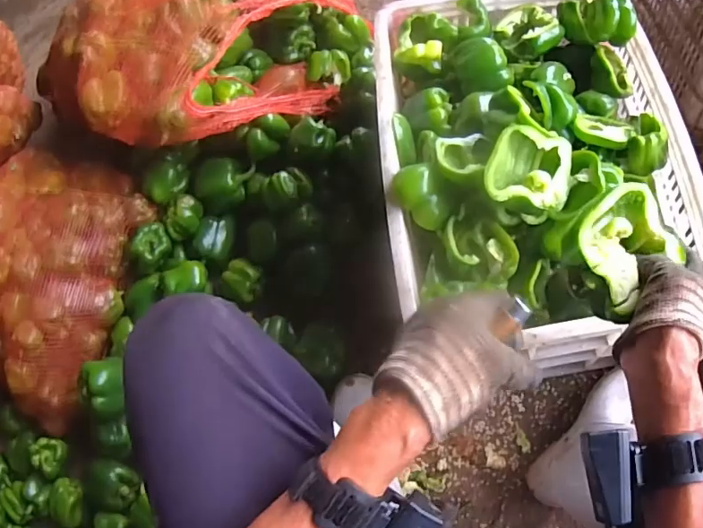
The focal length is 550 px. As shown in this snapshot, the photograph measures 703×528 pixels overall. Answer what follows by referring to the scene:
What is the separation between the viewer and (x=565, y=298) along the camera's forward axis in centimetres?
55.8

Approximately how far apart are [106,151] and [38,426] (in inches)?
18.92

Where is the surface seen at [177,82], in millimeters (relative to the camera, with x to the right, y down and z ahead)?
(-248, -251, 705)

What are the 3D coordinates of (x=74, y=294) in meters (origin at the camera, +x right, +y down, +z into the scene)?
(-0.447, 0.029, 0.802)

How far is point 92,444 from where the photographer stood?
2.533ft

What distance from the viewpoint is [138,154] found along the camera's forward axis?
34.48 inches

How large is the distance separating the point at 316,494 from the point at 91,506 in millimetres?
678

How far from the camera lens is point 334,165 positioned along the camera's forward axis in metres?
0.842

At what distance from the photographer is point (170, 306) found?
381 mm

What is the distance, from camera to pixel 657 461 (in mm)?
320

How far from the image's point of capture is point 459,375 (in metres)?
0.327

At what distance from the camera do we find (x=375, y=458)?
1.044 feet

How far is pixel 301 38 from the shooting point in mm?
885

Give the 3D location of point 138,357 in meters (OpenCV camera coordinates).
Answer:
(-0.155, 0.059, 0.370)
